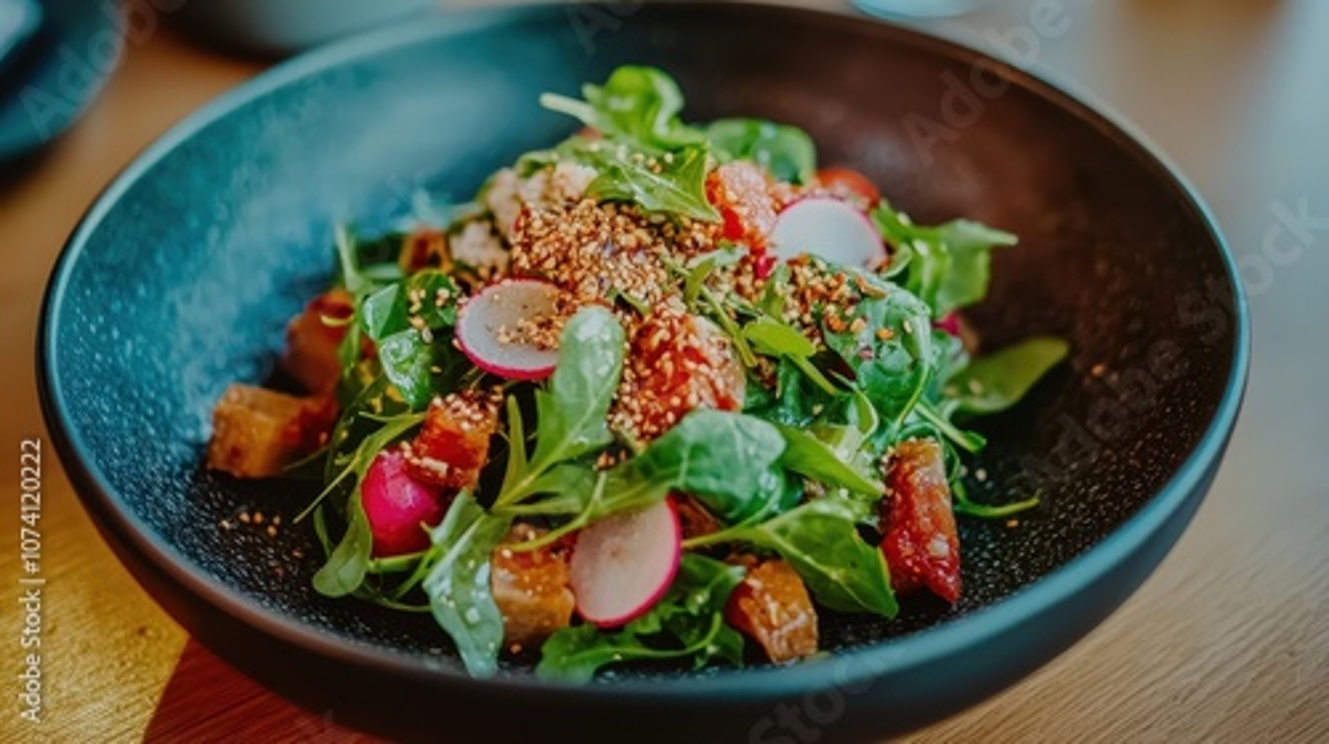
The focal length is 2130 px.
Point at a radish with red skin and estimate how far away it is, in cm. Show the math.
Location: (625, 564)
Edges: (583, 617), (673, 506)
Apparent size = sqrt((673 - 583)^2 + (617 - 506)^2) = 143 px
Actual size ≈ 2.6 cm
Distance = focal length * actual size / apparent size = 2130 * 2.6 / 143 = 38.7 cm
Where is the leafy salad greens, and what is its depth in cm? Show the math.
Location: (641, 402)
Edges: (211, 458), (1064, 346)
Apparent size = sqrt((1064 - 211)^2 + (458 - 346)^2) = 860 px
Actual size ≈ 16.4 cm
Distance = focal length * actual size / apparent size = 2130 * 16.4 / 860 = 40.6 cm
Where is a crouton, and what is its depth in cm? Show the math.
Location: (267, 431)
Edges: (208, 445), (336, 413)
Apparent size = sqrt((336 - 208)^2 + (445 - 413)^2) = 132 px
Actual size ≈ 2.7 cm
Distance = focal length * actual size / apparent size = 2130 * 2.7 / 132 = 43.6 cm
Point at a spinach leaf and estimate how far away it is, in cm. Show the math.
Location: (657, 628)
Edges: (535, 670), (742, 575)
Apparent size = sqrt((742 - 535)^2 + (670 - 575)^2) = 228 px
Actual size ≈ 4.1 cm
Distance = focal length * actual size / apparent size = 2130 * 4.1 / 228 = 38.3 cm
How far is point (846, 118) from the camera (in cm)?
51.7
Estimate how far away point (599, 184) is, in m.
0.423
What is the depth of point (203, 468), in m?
0.437
